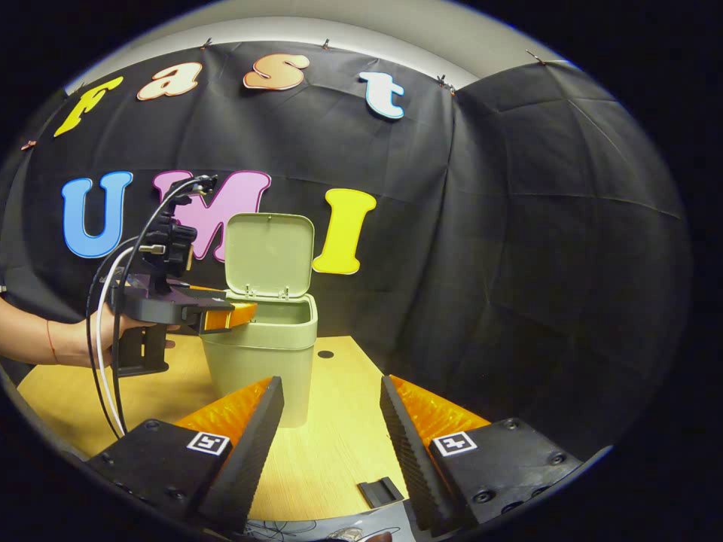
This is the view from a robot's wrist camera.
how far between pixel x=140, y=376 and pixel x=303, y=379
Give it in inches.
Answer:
About 19.7 inches apart.
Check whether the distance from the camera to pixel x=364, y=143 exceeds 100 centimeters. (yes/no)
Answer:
no
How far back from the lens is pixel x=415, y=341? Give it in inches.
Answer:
I'd say 34.8 inches.
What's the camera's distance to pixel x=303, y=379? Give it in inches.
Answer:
Estimated at 14.1 inches.
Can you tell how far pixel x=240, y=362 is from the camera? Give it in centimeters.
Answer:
About 32.0 centimeters.
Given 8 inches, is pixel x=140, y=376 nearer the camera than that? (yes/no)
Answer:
no
